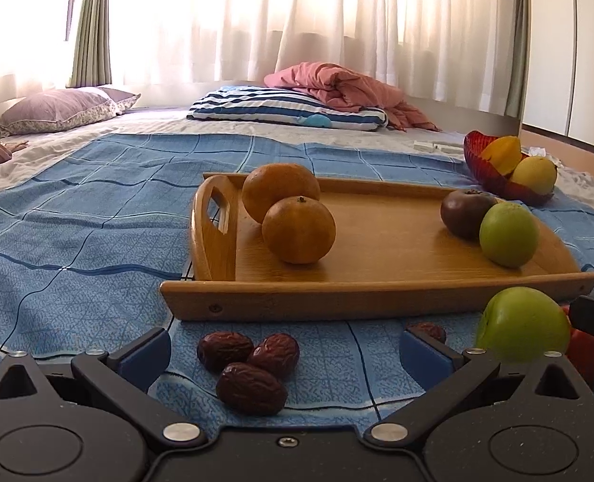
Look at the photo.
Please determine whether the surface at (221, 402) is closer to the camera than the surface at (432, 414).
No
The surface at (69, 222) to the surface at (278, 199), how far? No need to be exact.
220 mm
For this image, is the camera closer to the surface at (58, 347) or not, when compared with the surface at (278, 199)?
Yes
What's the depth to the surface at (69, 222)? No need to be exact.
310 mm
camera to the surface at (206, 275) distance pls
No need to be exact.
211 mm
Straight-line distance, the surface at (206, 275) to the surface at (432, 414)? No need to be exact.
169 mm
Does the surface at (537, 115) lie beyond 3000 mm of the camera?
No
